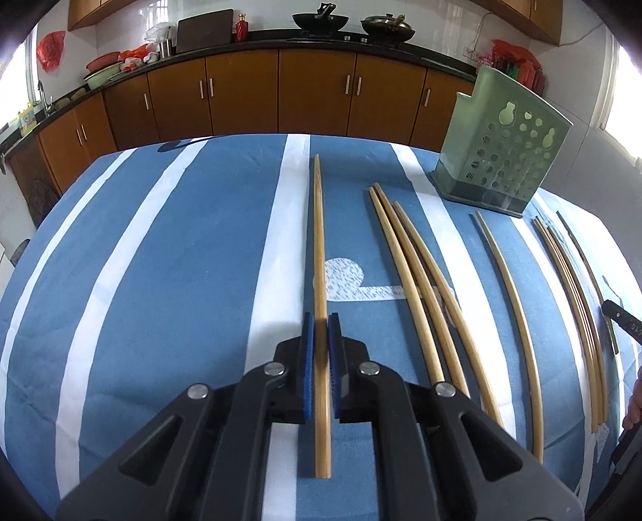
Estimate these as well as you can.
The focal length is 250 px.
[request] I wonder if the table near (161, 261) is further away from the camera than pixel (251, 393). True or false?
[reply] True
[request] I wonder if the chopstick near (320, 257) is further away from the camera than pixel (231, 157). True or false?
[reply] False
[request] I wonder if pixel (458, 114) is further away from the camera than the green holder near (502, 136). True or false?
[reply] True
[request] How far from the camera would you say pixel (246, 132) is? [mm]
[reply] 1185 mm
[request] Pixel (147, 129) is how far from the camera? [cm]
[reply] 105.7 cm
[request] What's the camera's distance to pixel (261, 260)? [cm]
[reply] 15.5 cm
